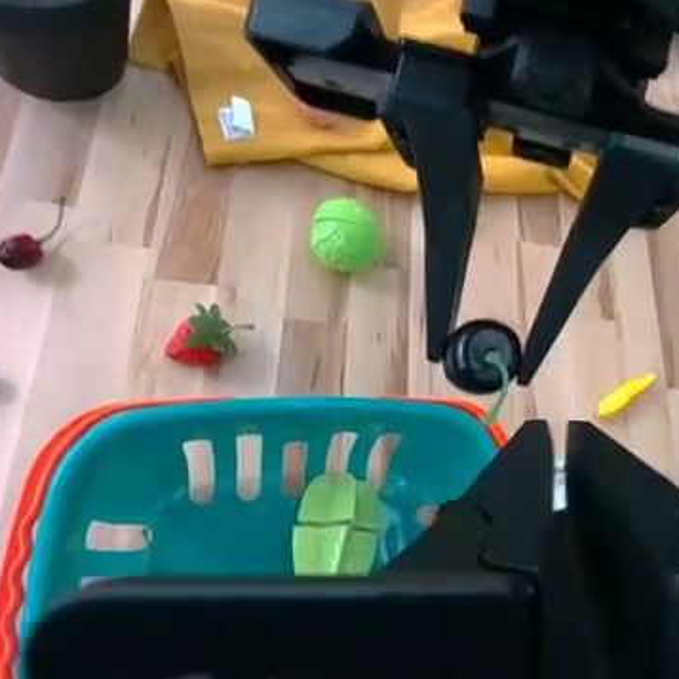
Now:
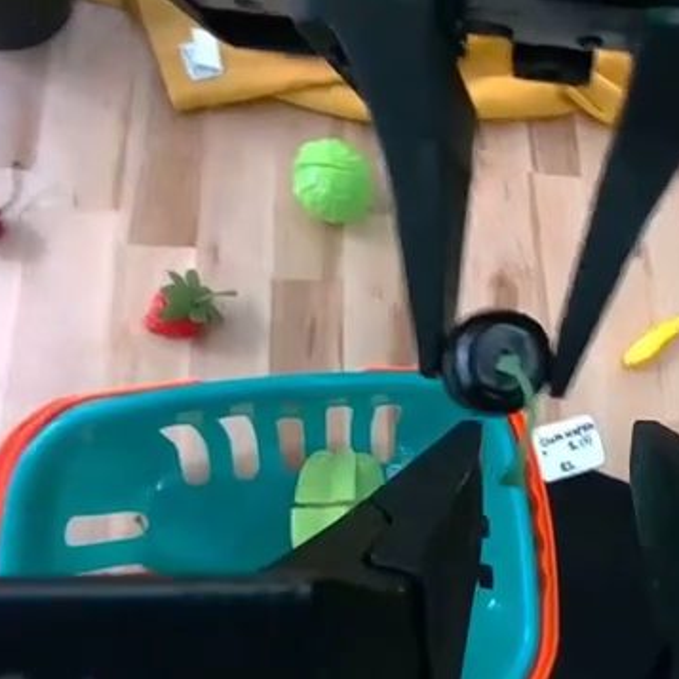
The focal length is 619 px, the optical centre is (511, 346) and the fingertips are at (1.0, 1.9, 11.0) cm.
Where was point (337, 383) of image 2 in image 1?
[351, 406]
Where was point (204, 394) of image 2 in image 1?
[230, 411]
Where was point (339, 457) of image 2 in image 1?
[338, 482]
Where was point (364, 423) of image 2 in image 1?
[363, 451]
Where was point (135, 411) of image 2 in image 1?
[169, 422]
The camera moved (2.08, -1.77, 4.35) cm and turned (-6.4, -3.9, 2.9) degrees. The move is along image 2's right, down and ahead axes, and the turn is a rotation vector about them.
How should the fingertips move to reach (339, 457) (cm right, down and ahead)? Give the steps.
Match in image 1: (338, 482)
Lens distortion: small
With the camera's turn undone = (338, 482) rotated by (6.4, 3.9, -2.9) degrees = (391, 417)
Disparity in x = 391 − 339 = 52 px
Pixels from centre = 391 − 511 = -120 px
Depth = (focal length × move right − pixels from centre × move ahead) / disparity = (619 × 2.08 − (-120) × 4.35) / 52 = (1287.52 − (-522)) / 52 = 1809.52 / 52 = 34.8 cm
Right of the camera = (x − centre x) × depth / focal length = (339 − 511) × 34.8 / 619 = -9.7 cm
Down from the camera = (y − centre y) × depth / focal length = (457 − 346) × 34.8 / 619 = 6.2 cm
From the fingertips = (right, down, depth) − fingertips = (-9.7, 6.2, 34.8) − (1.0, 1.9, 11.0) = (-10.7, 4.3, 23.8) cm
Between the fingers? no
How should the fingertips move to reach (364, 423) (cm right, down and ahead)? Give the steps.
Match in image 1: (363, 451)
Lens distortion: small
With the camera's turn undone = (363, 451) rotated by (6.4, 3.9, -2.9) degrees = (412, 386)
Disparity in x = 412 − 364 = 48 px
Pixels from centre = 412 − 511 = -99 px
Depth = (focal length × move right − pixels from centre × move ahead) / disparity = (619 × 2.08 − (-99) × 4.35) / 48 = (1287.52 − (-430.65)) / 48 = 1718.17 / 48 = 35.8 cm
Right of the camera = (x − centre x) × depth / focal length = (364 − 511) × 35.8 / 619 = -8.5 cm
Down from the camera = (y − centre y) × depth / focal length = (423 − 346) × 35.8 / 619 = 4.5 cm
From the fingertips = (right, down, depth) − fingertips = (-8.5, 4.5, 35.8) − (1.0, 1.9, 11.0) = (-9.5, 2.6, 24.8) cm
Between the fingers? no
